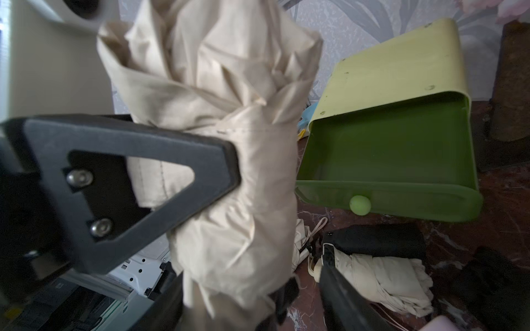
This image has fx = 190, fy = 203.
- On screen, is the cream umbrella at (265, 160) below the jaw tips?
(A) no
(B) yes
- A
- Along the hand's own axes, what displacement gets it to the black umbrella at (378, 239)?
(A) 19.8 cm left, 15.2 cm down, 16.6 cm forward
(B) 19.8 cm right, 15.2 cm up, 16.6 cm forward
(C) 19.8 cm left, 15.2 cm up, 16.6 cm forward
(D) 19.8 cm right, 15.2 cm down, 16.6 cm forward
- D
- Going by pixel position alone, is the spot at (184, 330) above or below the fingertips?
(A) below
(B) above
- A
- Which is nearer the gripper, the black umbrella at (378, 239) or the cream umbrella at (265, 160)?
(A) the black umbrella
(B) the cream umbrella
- B
